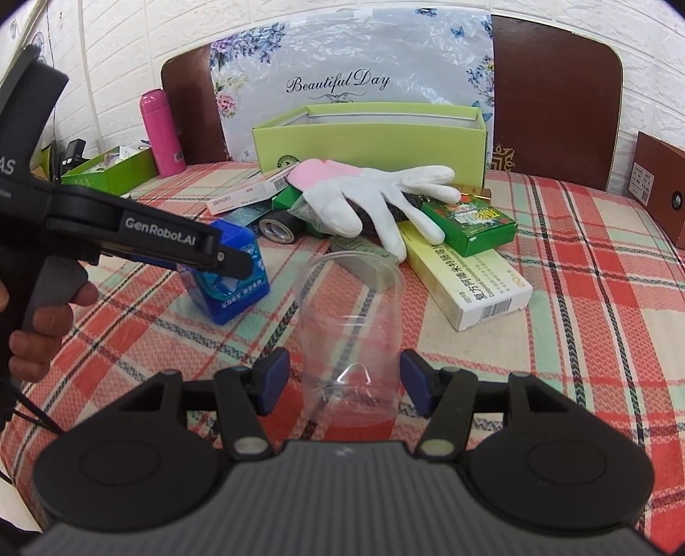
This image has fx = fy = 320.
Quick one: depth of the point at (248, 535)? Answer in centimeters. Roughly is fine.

Around 3cm

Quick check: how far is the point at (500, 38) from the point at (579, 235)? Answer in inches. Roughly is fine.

Around 12in

